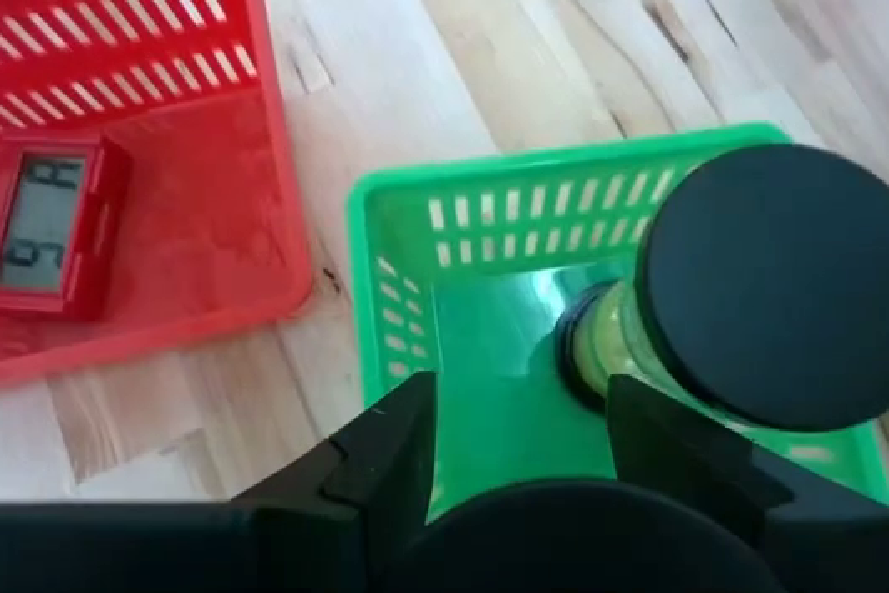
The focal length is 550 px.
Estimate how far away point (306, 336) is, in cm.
18.5
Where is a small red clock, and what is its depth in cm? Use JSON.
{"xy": [37, 226], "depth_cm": 17.9}
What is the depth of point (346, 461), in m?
0.068
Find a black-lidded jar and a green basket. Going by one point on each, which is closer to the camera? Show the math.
Black-lidded jar: pixel (789, 286), depth ≈ 7.9 cm
Green basket: pixel (488, 334), depth ≈ 18.2 cm
Depths: 7.9 < 18.2
Closer to the camera: black-lidded jar
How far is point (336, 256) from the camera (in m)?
0.190
